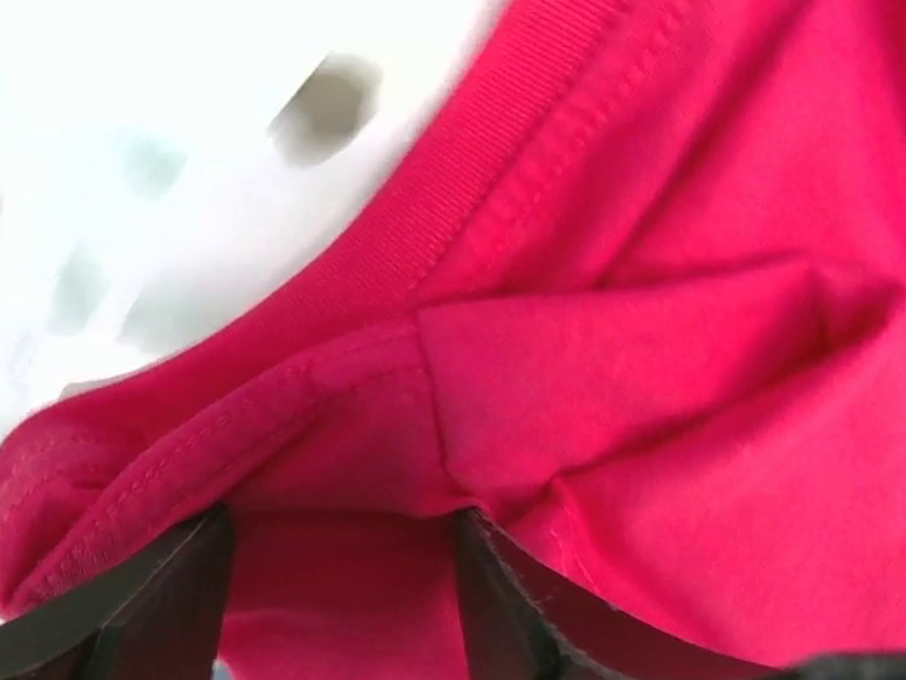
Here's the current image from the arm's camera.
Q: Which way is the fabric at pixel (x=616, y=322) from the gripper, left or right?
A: Easy: right.
